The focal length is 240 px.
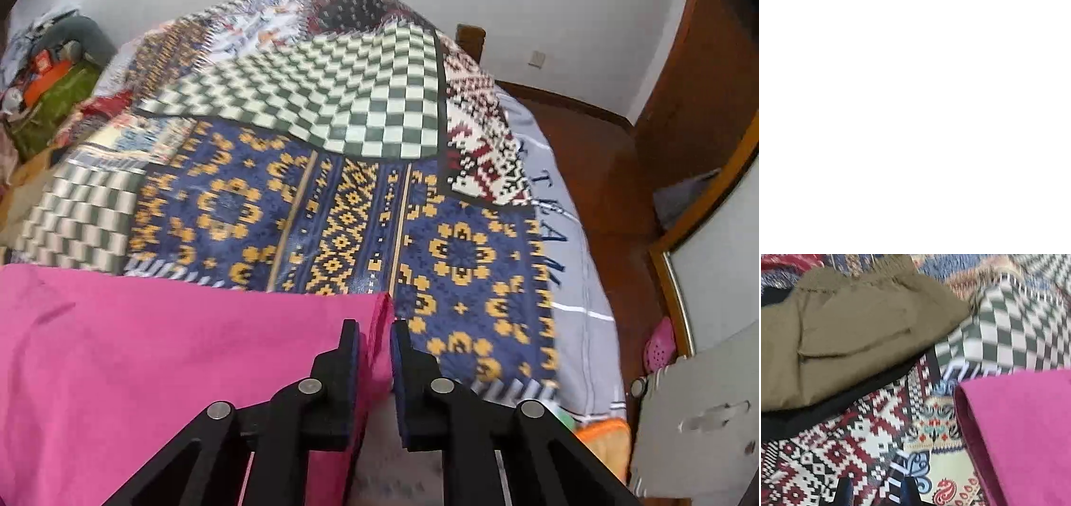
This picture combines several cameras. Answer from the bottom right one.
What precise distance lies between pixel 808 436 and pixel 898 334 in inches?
5.13

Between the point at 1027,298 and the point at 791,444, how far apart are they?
0.918 feet

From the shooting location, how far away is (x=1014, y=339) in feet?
0.59

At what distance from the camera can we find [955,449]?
0.15m

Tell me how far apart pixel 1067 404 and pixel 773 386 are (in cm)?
24.8

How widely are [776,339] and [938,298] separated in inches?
7.34

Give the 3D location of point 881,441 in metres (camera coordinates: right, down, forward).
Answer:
(-0.024, 0.044, 0.166)

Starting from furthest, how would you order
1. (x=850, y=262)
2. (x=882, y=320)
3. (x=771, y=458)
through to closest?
(x=850, y=262) > (x=882, y=320) > (x=771, y=458)

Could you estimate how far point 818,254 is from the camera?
0.38m

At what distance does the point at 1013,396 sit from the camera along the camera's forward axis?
0.14 metres

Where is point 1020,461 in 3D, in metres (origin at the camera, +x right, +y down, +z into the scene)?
(0.055, 0.038, 0.109)

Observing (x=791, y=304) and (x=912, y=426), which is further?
(x=791, y=304)

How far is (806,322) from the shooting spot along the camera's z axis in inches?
10.02

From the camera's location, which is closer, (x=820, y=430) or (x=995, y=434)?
(x=995, y=434)

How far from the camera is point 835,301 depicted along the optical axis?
0.888ft

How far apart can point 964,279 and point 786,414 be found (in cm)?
24.1

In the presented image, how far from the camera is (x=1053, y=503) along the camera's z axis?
0.09 metres

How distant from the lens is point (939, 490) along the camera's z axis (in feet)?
0.43

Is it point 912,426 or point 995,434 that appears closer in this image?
point 995,434

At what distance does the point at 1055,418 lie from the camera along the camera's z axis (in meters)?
0.12

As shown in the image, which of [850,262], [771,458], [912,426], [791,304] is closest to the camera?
[912,426]

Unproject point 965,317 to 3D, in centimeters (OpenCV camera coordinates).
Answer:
(4.9, -6.1, 22.3)
